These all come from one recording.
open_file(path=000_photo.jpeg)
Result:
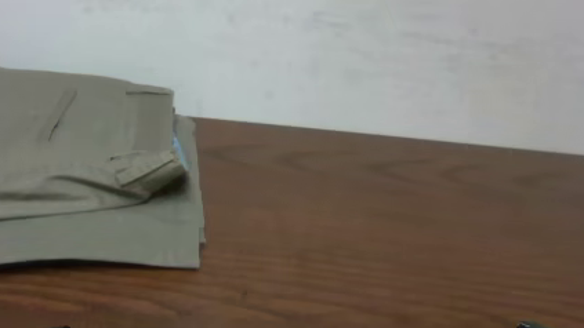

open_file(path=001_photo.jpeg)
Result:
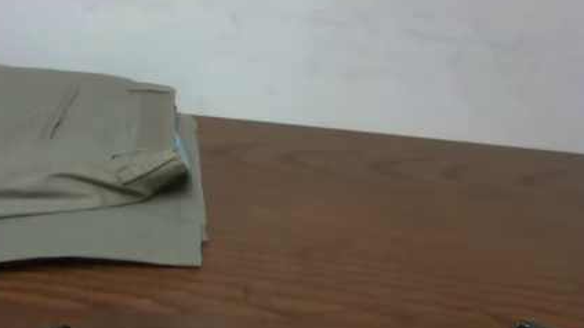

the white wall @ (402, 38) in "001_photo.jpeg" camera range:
22 inches
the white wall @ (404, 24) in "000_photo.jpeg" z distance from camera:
22 inches
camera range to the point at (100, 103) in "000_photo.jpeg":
18 inches
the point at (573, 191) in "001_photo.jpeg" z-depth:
22 inches
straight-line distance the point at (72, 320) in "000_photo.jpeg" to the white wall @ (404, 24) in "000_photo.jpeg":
19 inches
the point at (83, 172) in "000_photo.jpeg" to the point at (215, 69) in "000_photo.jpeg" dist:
10 inches
